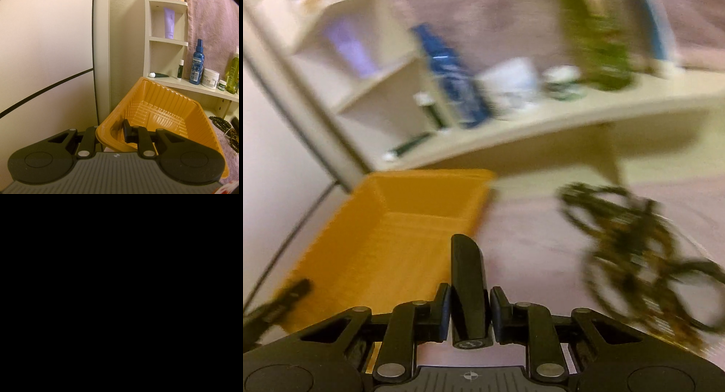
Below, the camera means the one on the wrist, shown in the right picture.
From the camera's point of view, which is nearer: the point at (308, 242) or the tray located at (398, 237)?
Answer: the tray located at (398, 237)
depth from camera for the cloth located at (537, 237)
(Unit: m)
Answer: approximately 0.295 m
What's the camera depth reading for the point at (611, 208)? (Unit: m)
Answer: approximately 0.259 m
